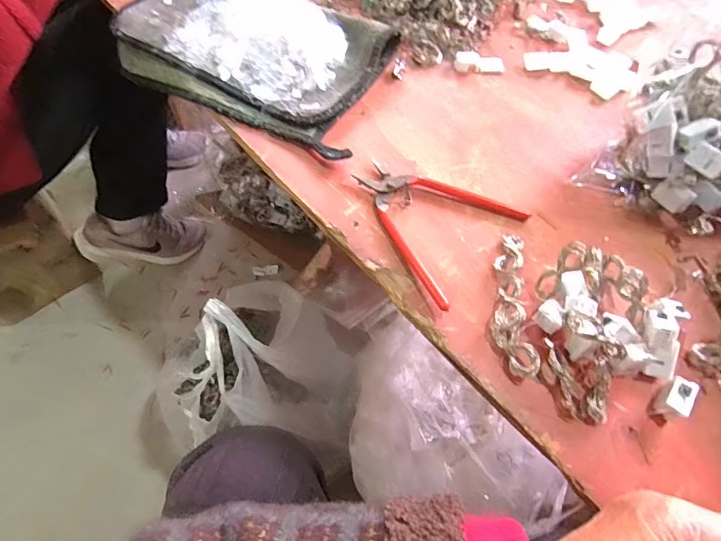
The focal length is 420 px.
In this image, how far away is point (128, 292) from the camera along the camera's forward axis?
35.91 inches

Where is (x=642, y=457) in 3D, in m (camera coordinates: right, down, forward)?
(0.187, 0.124, 0.280)

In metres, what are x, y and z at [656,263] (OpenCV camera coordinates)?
(0.252, -0.006, 0.360)

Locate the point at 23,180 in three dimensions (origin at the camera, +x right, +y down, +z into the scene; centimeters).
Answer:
(-43.4, -11.6, 54.4)

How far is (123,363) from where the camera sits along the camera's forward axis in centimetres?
83.1

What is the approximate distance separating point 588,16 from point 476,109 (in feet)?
0.844

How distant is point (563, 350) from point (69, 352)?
2.923 ft

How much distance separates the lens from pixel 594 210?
384 millimetres

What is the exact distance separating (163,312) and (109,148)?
1.121ft

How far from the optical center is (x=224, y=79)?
1.397 ft

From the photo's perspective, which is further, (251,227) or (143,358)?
(143,358)

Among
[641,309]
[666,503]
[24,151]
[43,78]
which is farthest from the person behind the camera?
[43,78]

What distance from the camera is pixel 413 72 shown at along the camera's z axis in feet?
1.545

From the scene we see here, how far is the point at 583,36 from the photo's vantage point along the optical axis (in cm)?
52.1

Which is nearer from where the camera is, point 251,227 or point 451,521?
point 451,521

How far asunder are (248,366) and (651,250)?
0.466 meters

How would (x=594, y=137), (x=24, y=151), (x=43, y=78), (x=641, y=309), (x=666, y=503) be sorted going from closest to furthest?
(x=666, y=503) < (x=641, y=309) < (x=594, y=137) < (x=24, y=151) < (x=43, y=78)

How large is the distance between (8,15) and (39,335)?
0.637 metres

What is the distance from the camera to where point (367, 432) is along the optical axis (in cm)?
64.0

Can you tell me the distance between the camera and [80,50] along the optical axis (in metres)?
0.590

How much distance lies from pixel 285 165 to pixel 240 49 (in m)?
0.157

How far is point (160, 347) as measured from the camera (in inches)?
33.77
